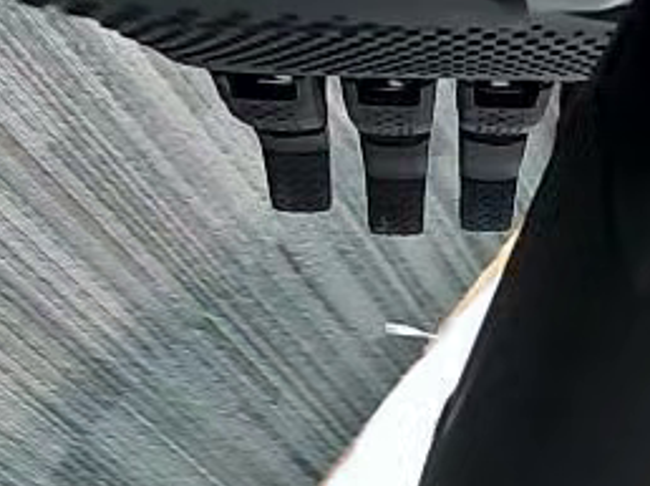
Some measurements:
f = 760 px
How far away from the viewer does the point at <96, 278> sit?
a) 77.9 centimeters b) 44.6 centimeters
a) 77.9 centimeters
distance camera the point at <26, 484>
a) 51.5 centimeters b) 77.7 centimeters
b) 77.7 centimeters
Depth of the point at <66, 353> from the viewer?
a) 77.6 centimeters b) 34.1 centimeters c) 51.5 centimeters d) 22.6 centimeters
a) 77.6 centimeters
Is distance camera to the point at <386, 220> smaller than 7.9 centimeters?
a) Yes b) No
b) No
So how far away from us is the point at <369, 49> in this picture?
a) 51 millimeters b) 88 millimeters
b) 88 millimeters
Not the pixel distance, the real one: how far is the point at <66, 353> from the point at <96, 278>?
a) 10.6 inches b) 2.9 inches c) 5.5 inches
b) 2.9 inches
